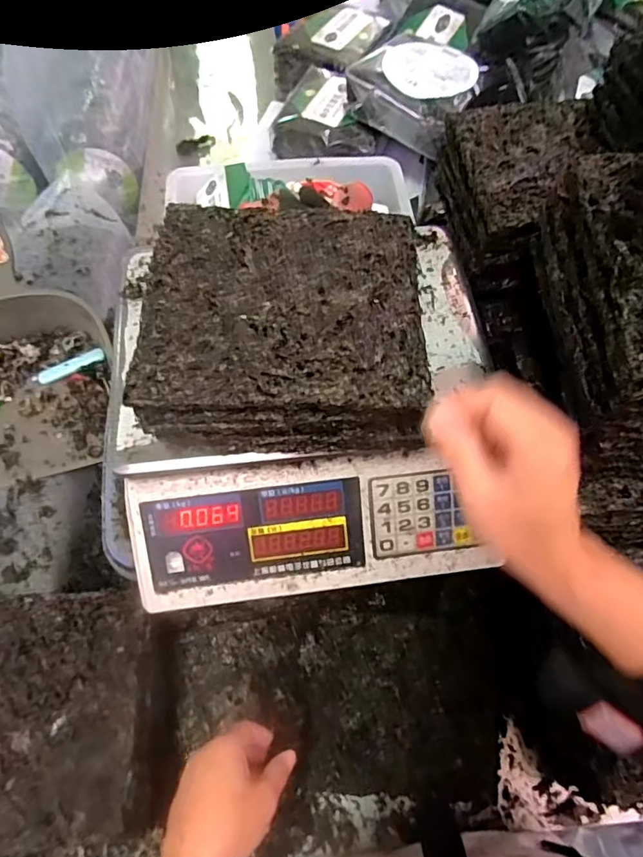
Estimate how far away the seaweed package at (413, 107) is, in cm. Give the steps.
Edges: (362, 58), (458, 112)
Real size ≈ 18.0 cm
Size in the image = sqrt((458 - 362)^2 + (112 - 58)^2) = 110 px
Focal length ≈ 510 px
Depth = focal length * real size / size in the image = 510 * 18.0 / 110 = 83.5 cm
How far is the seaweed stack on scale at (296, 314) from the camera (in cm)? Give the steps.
Edges: (125, 380), (431, 380)
Real size ≈ 23.7 cm
Size in the image = 431 - 125 = 306 px
Depth = focal length * real size / size in the image = 510 * 23.7 / 306 = 39.5 cm
